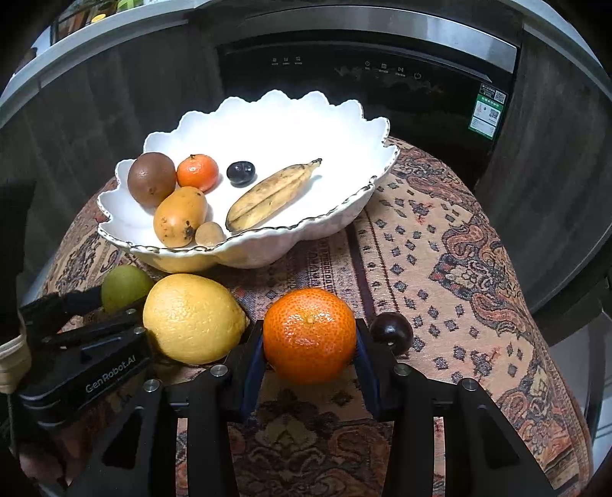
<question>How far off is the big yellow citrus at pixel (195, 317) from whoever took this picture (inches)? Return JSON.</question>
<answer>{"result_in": 4.3}</answer>
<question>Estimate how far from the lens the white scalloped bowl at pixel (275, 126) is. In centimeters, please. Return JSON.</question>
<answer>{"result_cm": 26.8}</answer>
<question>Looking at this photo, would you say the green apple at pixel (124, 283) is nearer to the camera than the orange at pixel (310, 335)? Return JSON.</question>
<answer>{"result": false}</answer>
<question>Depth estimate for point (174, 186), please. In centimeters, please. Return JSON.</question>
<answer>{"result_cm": 20.0}</answer>
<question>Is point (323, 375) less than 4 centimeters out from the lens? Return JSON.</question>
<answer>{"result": false}</answer>
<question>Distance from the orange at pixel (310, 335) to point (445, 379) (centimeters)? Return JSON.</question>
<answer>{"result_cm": 10.1}</answer>
